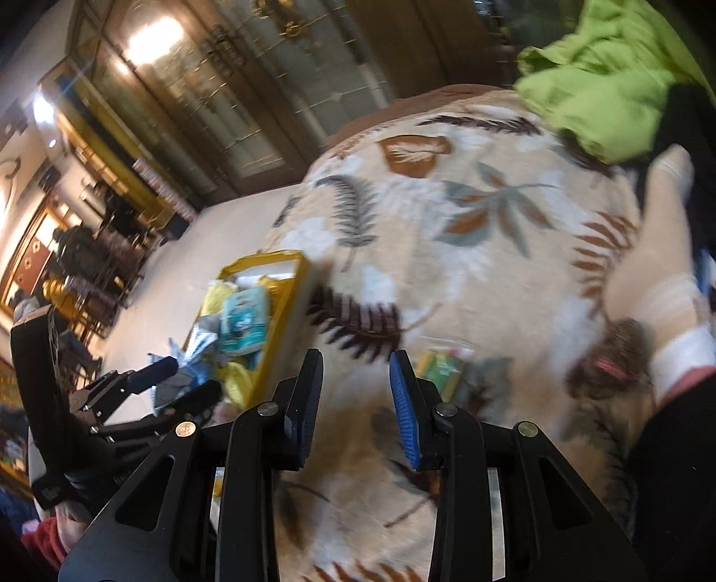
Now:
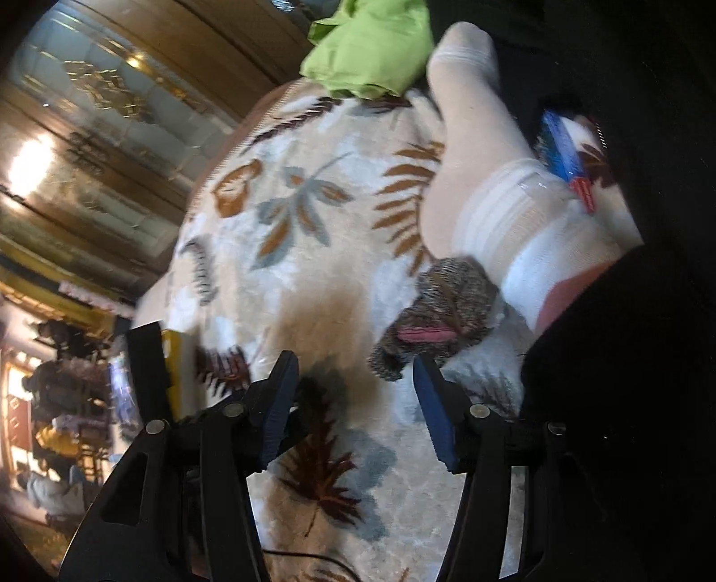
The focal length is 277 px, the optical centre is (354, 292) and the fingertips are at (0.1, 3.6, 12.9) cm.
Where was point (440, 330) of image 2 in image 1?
[620, 370]
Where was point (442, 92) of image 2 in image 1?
[660, 194]
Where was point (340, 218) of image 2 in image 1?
[541, 239]
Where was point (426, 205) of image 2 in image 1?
[619, 269]
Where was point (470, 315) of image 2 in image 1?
[634, 367]
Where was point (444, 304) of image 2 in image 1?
[628, 352]
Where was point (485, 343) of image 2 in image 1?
[629, 393]
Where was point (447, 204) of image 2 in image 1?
[638, 278]
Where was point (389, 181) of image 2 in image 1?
[587, 232]
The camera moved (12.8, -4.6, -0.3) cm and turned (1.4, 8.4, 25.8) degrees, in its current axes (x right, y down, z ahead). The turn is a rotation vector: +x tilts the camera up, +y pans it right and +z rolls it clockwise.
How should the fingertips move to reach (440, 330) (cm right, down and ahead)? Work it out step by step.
Same point in image 1: (620, 370)
Lens distortion: too large to triangulate
Estimated depth ≈ 15.0 cm
Right of the camera ≈ 4.8 cm
Down from the camera ≈ 2.2 cm
From the fingertips = (right, down, depth) - fingertips = (4.8, 2.2, 15.0) - (0.1, 3.6, 12.9) = (4.7, -1.4, 2.1) cm
Between the fingers? no
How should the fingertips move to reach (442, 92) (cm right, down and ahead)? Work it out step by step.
Same point in image 1: (660, 194)
Lens distortion: too large to triangulate
Estimated depth ≈ 15.8 cm
Right of the camera ≈ 6.5 cm
Down from the camera ≈ -14.9 cm
From the fingertips = (right, down, depth) - fingertips = (6.5, -14.9, 15.8) - (0.1, 3.6, 12.9) = (6.4, -18.5, 2.9) cm
Between the fingers? no
